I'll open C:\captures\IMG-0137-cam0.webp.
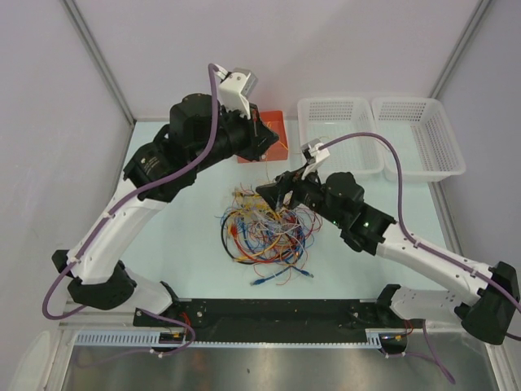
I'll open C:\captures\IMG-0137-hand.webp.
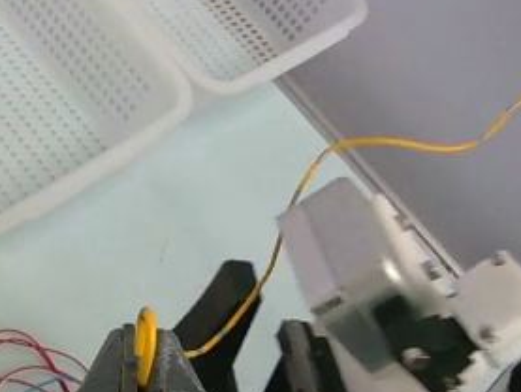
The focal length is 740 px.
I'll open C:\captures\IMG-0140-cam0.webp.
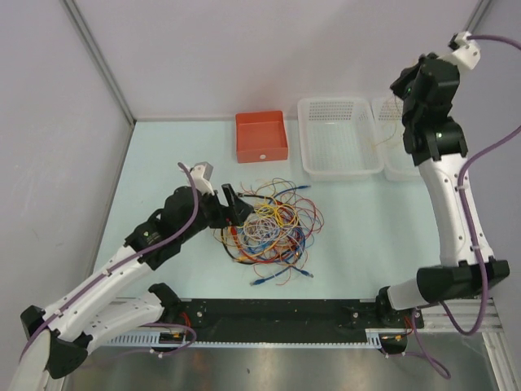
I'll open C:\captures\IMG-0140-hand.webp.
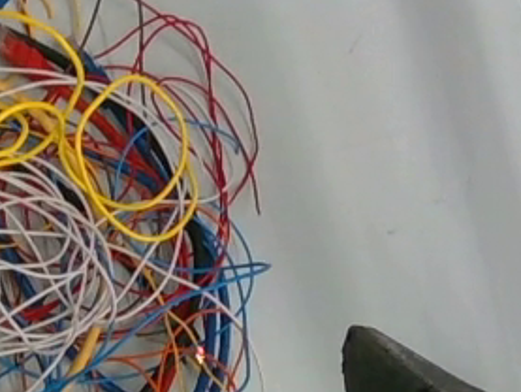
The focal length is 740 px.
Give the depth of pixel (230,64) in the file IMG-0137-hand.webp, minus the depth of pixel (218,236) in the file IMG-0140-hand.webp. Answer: 39 cm
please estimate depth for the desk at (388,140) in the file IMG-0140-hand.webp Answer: 57 cm
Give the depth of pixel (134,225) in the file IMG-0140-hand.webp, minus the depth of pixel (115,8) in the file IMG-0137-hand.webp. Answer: -26 cm
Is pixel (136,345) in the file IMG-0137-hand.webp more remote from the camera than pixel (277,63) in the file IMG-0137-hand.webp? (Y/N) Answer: N
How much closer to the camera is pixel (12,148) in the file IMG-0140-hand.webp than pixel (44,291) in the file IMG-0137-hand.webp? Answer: 28 cm
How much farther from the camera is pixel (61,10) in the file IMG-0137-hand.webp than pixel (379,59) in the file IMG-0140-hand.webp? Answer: 11 cm
